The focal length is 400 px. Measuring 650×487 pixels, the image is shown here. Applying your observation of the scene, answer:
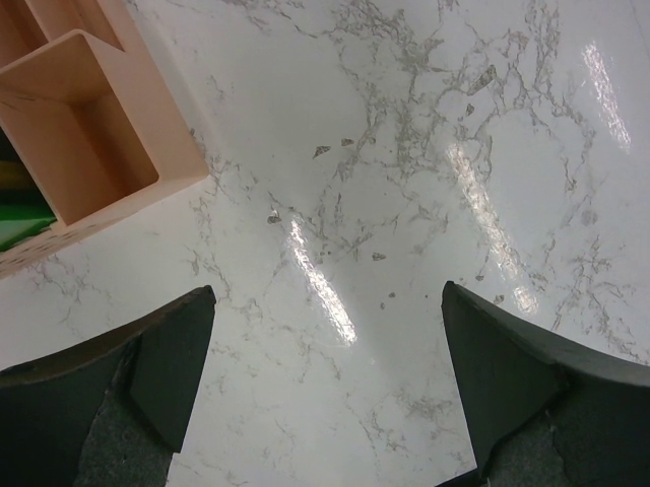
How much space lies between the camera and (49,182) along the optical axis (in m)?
0.21

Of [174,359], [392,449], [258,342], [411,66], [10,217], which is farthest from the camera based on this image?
[392,449]

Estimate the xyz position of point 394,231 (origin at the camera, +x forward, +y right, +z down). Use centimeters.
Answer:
(30.7, 4.9, -1.0)

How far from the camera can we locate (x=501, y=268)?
0.31 m

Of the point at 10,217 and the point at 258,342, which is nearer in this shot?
the point at 10,217

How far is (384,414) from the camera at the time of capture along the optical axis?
34.0cm

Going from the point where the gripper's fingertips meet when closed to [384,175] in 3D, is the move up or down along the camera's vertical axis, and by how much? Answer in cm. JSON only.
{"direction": "up", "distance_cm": 7.1}

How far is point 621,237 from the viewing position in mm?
309

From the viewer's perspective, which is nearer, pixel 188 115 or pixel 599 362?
pixel 599 362

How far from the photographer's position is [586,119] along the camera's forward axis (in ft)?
0.95

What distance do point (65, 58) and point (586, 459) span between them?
27.1cm

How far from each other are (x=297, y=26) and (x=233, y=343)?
245 mm

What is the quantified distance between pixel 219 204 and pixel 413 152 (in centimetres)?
15.0

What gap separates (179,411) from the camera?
0.378 feet

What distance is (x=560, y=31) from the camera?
0.28 m

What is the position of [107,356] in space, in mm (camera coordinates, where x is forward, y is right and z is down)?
(82, -46, 23)

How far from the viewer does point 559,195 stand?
0.30 meters

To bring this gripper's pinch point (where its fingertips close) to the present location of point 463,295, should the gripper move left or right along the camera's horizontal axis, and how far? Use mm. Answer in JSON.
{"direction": "right", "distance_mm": 44}

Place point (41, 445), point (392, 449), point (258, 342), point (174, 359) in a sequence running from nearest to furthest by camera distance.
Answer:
1. point (41, 445)
2. point (174, 359)
3. point (258, 342)
4. point (392, 449)

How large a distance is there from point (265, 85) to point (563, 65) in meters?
0.21

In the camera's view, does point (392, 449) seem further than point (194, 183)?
Yes

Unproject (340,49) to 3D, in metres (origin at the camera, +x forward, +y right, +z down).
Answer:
(0.279, 0.007, -0.138)

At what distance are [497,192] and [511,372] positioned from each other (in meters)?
0.23

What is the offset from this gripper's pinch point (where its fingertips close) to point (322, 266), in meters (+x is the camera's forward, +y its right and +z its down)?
(0.163, -0.005, -0.002)

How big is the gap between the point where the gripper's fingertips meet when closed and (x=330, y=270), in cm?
16.4

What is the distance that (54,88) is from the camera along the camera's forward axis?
23.7 cm

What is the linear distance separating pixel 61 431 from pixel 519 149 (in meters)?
0.31
